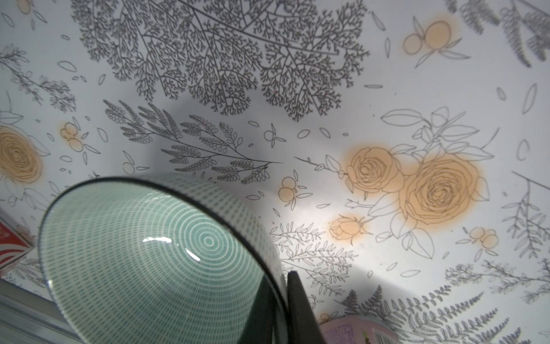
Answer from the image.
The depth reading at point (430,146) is 4.2 inches.
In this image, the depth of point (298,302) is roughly 2.7 inches.
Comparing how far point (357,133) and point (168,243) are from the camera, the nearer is point (357,133).
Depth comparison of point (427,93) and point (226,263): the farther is point (226,263).
